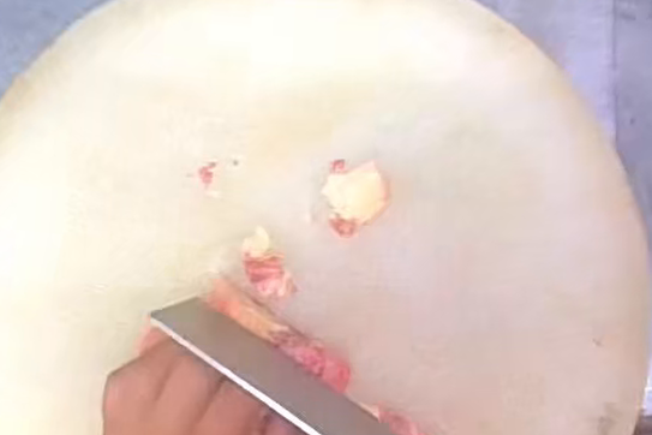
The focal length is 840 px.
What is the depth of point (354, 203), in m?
0.468
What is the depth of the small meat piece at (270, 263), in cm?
46.6
